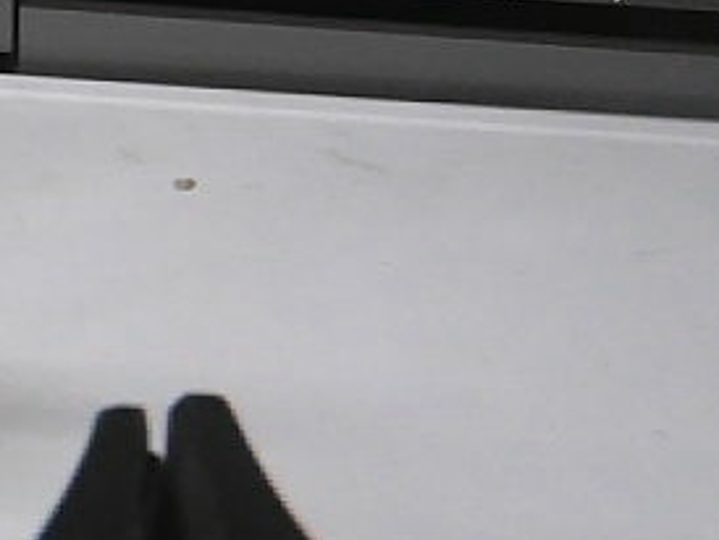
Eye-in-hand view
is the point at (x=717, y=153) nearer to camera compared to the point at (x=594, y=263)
No.
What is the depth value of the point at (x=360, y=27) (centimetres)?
About 59.4 cm.
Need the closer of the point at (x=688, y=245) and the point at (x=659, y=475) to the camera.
The point at (x=659, y=475).
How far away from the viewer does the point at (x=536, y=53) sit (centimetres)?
About 60.0 cm.
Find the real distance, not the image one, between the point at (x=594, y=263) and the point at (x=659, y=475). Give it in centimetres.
About 11.4 cm.
